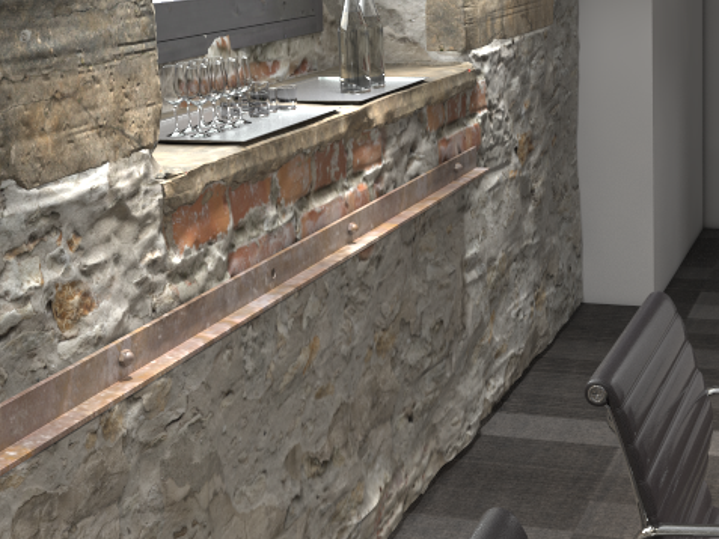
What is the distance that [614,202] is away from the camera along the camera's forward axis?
5023 millimetres

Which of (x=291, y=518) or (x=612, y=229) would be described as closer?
(x=291, y=518)

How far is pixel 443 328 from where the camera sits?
356 cm

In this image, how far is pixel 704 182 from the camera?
6225 millimetres

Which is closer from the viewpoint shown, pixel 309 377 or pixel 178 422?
pixel 178 422

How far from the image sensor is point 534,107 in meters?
4.34

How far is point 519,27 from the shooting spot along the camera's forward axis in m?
4.16

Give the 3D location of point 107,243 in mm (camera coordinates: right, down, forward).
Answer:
(-381, -42, 2076)

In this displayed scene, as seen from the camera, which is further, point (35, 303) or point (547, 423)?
point (547, 423)

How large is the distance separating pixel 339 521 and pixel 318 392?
326 mm

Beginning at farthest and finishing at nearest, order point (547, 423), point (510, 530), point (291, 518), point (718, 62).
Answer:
point (718, 62) > point (547, 423) > point (291, 518) > point (510, 530)

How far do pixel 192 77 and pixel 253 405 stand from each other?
2.05 ft

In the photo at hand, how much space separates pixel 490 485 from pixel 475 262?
63 centimetres

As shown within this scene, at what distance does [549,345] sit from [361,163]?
6.20 ft

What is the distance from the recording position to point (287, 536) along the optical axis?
8.95 ft

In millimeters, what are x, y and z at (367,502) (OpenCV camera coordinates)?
(20, 524, 3095)

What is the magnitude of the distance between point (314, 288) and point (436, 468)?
1.00m

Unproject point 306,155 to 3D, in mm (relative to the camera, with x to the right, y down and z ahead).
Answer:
(-105, -228, 2685)

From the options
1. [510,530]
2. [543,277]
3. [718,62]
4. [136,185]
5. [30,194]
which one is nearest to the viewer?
[510,530]

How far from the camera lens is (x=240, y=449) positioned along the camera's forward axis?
2539 millimetres

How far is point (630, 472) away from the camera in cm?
184

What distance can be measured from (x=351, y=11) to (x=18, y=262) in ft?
4.62

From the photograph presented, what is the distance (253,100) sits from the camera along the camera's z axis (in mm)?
2730
